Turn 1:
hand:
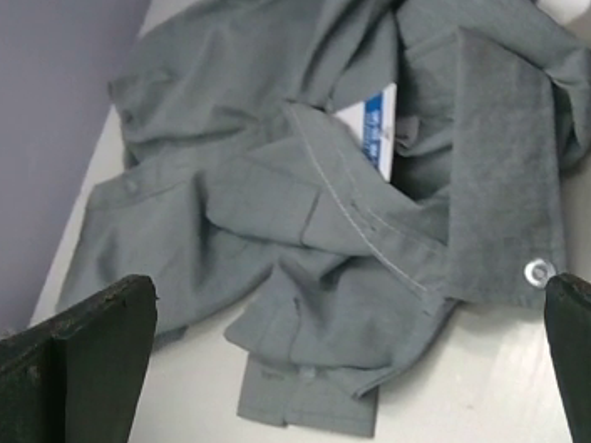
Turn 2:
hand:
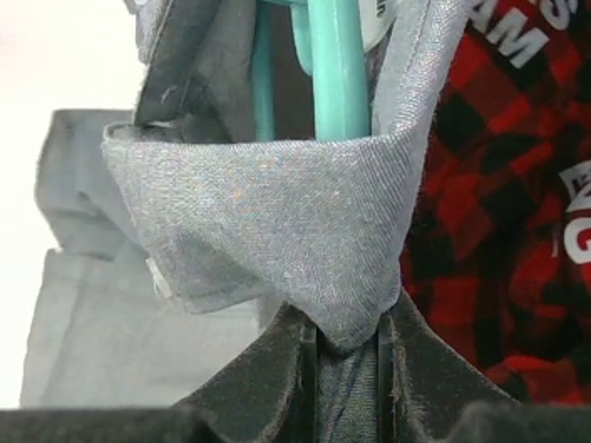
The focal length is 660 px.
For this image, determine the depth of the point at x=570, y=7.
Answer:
44.6 centimeters
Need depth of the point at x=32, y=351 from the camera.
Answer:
58.6 centimeters
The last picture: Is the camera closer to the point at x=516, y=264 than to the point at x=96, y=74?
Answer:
yep
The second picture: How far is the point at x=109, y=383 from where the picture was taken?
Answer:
57.9 centimeters
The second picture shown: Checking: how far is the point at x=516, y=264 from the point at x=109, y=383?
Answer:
35.6 centimeters
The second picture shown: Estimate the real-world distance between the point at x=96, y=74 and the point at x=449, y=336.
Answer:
43.2 centimeters
